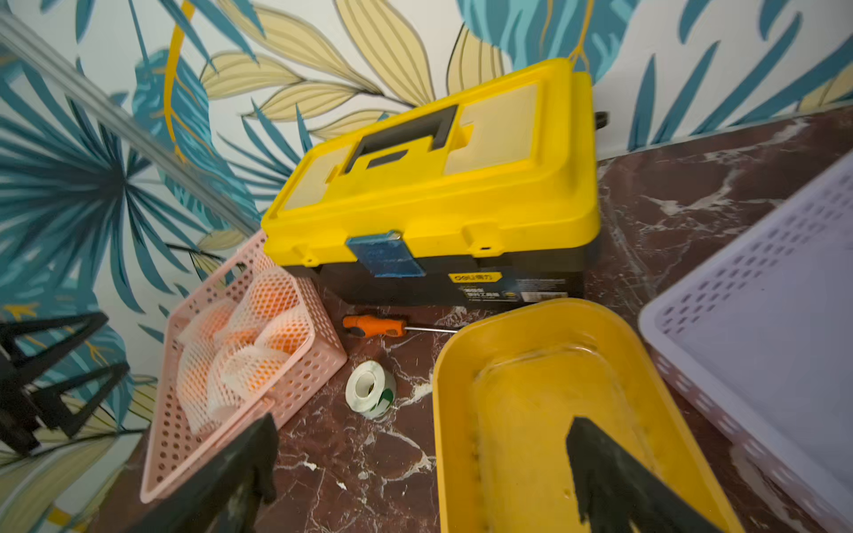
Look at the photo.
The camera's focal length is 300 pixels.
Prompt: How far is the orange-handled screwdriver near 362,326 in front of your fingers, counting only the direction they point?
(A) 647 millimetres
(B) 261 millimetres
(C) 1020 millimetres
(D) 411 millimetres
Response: B

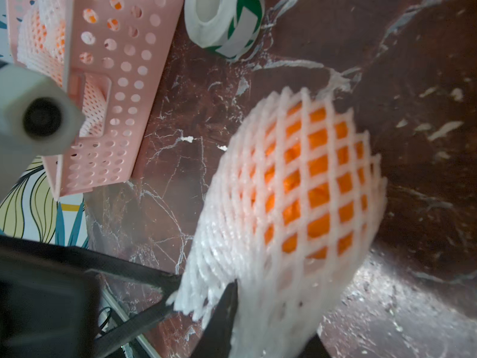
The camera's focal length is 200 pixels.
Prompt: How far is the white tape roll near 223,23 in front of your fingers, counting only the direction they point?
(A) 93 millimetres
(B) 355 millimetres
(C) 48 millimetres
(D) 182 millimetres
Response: A

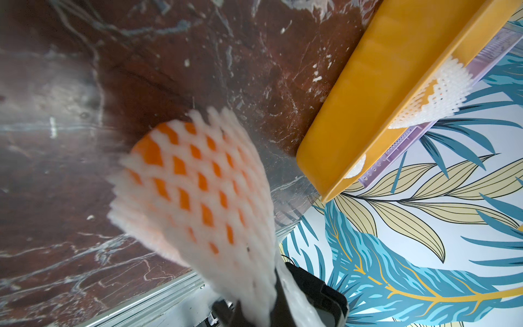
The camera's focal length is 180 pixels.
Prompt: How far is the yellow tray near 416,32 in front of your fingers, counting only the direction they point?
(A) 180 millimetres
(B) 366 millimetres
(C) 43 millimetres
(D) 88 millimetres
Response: D

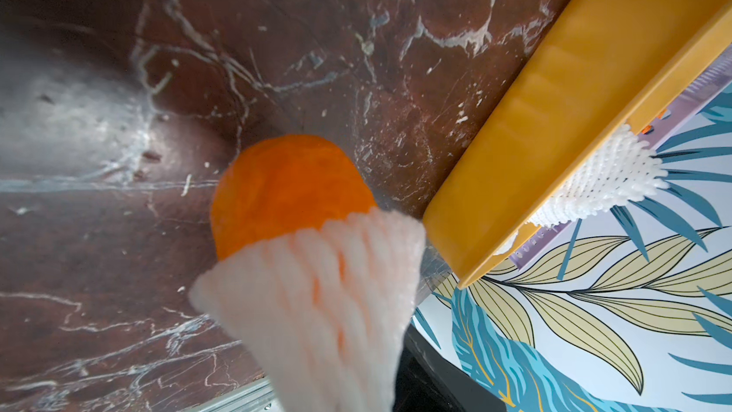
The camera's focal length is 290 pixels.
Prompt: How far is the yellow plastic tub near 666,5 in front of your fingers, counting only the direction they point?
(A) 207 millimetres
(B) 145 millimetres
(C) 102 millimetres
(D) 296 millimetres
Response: C

